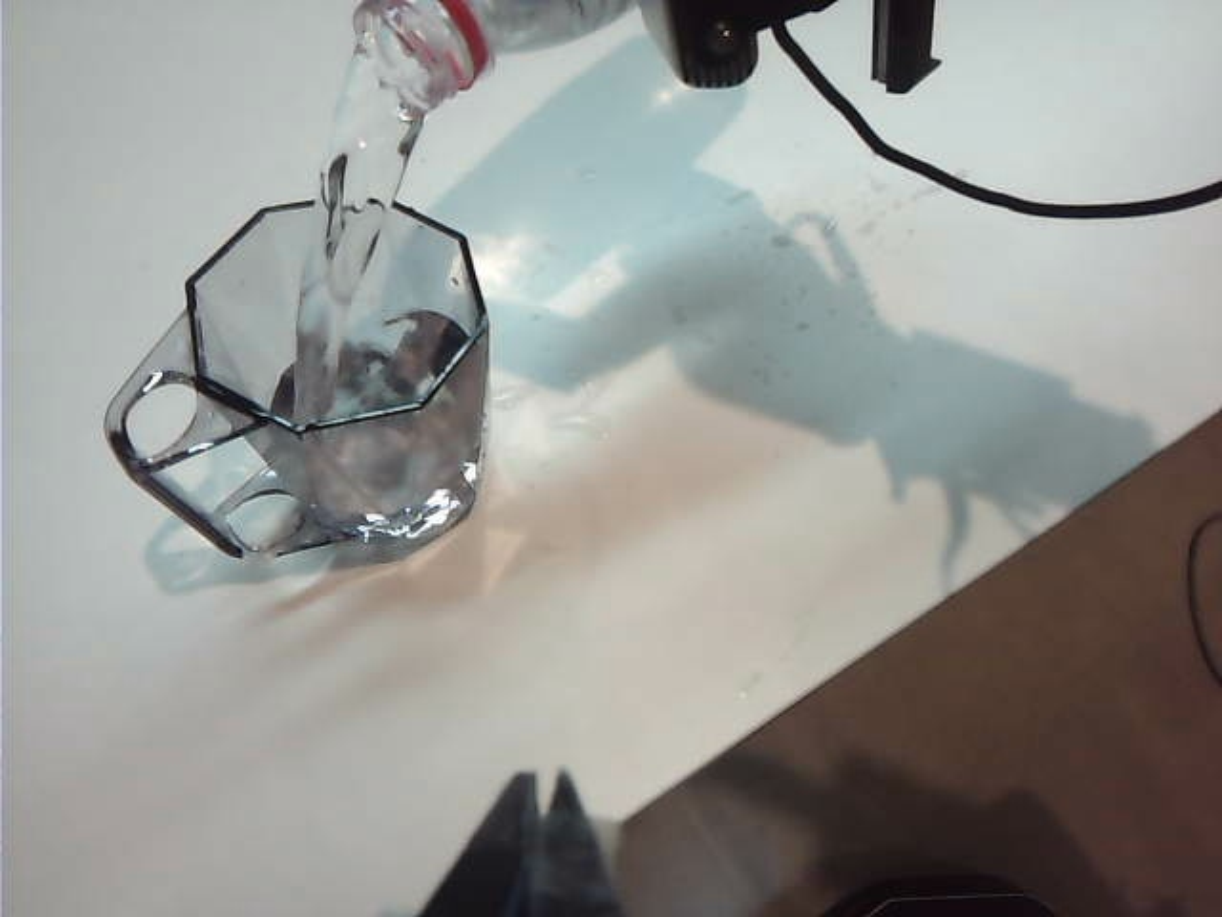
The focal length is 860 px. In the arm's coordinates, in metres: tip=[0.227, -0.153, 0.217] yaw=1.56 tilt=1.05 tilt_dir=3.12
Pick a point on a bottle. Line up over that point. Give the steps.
Bottle: at (430, 48)
Spot straight below the gripper: below the picture
Gap right in the picture ≈ -0.043 m
Gap up in the picture ≈ 0.183 m
Picture right, in the arm's axes = (cos(yaw), sin(yaw)) = (cos(1.56), sin(1.56)) = (0.011, 1.000)
Picture up, in the arm's axes = (-sin(yaw), cos(yaw)) = (-1.000, 0.011)
Move = gap right × picture right + gap up × picture up = -0.043 × (0.011, 1.000) + 0.183 × (-1.000, 0.011) = (-0.183, -0.041) m
Goal = tip + move = (0.227, -0.153) + (-0.183, -0.041) = (0.044, -0.194) m
Distance to move = √((-0.183)² + (-0.041)²) = 0.188 m
Lined up already (within 0.02 m)? 0.188 ≥ 0.02, so no
